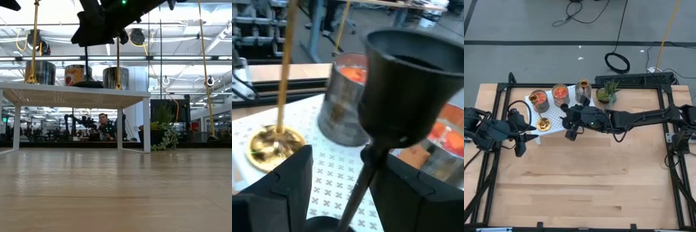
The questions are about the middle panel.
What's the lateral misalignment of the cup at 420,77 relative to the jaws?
Right 18mm.
